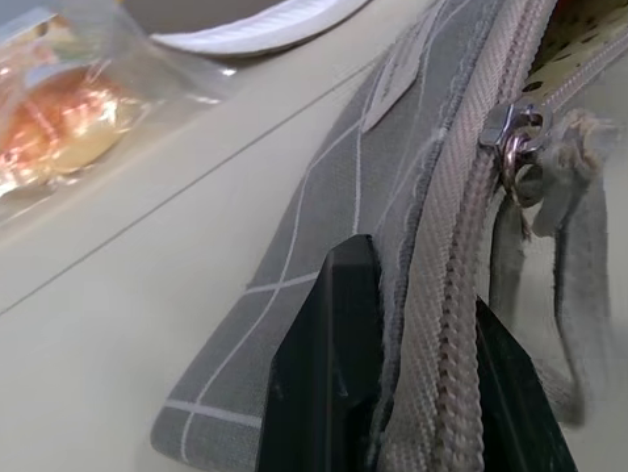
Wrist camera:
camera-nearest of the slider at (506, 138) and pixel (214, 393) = slider at (506, 138)
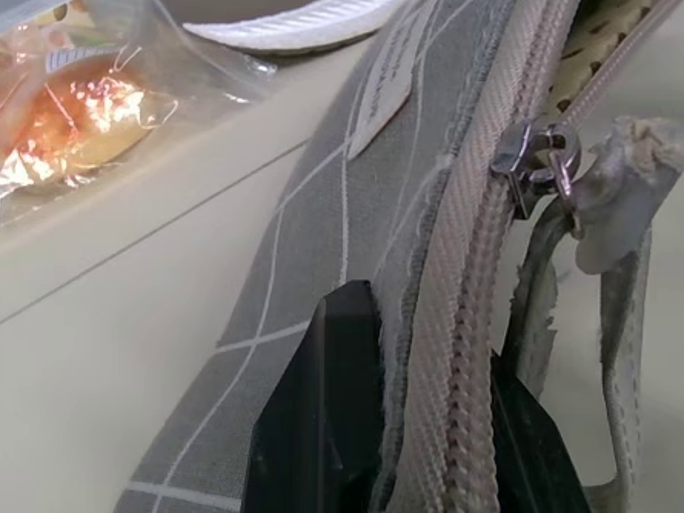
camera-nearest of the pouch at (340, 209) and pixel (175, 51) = pouch at (340, 209)
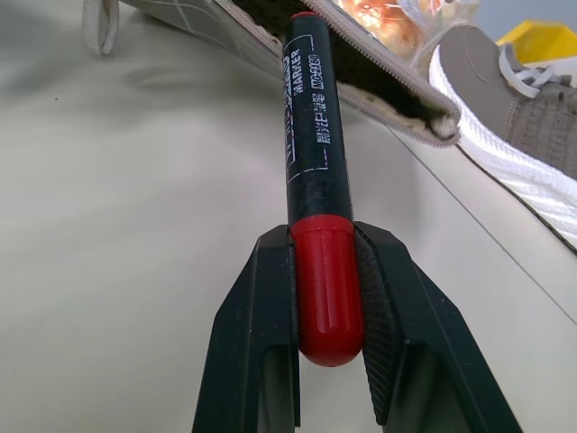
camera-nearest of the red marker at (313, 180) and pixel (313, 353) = pixel (313, 353)
